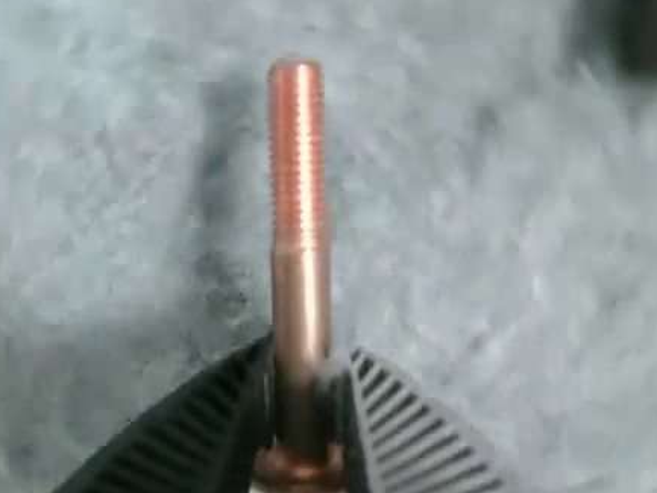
Ranking the grey tabletop at column 23, row 167 and the copper bolt at column 298, row 213 by depth, the farther comes out as the grey tabletop.
In this image, the depth of the spot at column 149, row 373 is roughly 16.6 cm.
The spot at column 23, row 404 sits deeper in the scene than the spot at column 173, row 219, by 2.7 cm.
Comparing the spot at column 627, row 132 with the spot at column 94, row 346, the nearer to the camera is the spot at column 627, row 132.
Comparing the spot at column 354, row 419 and the spot at column 407, row 50, the more distant object is the spot at column 407, row 50.
